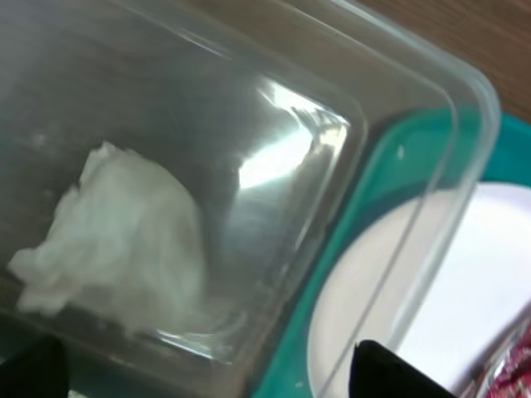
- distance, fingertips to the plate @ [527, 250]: 25 cm.
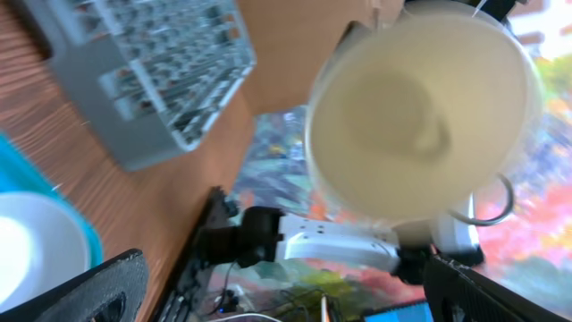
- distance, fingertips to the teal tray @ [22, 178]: 32 cm.
